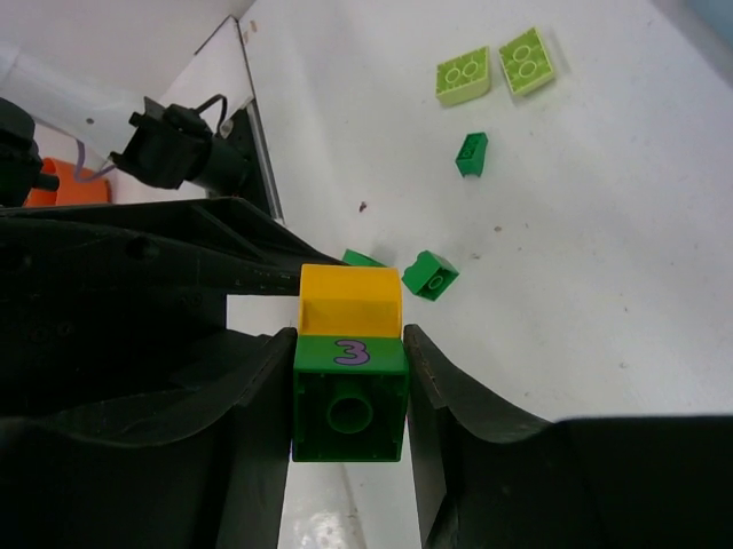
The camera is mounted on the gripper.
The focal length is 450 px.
Sliding the green brick at (352, 380) over to the dark green lego at (431, 273) would move it in the image in this vertical direction: up.
toward the dark green lego at (431, 273), the camera-relative depth direction for the yellow-orange block at (349, 302): farther
For the green brick at (352, 380) to end up where the yellow-orange block at (349, 302) is, the camera-frame move is 1 millimeter left, 20 millimeters up and 19 millimeters forward.
